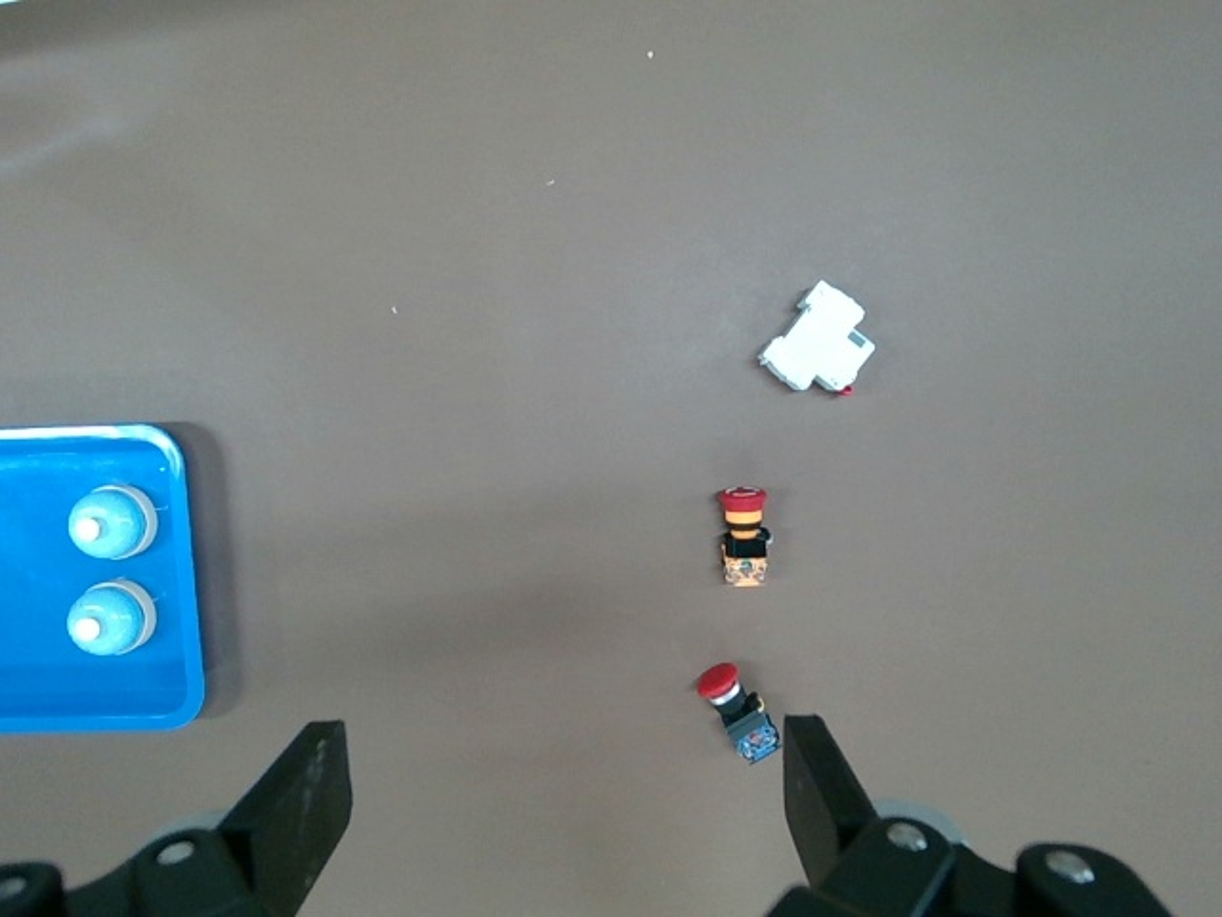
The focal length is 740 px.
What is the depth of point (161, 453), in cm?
63.4
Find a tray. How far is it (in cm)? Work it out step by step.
Position in the image: (58, 688)
Edge pixels: (94, 427), (102, 729)
Size in the image = √((102 - 94)² + (729 - 427)²) = 302 px
Physical size ≈ 26.2 cm
Depth = focal length × physical size / size in the image = 740 × 26.2 / 302 = 64.2 cm
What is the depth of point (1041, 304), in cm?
59.3
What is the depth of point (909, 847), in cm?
10.1
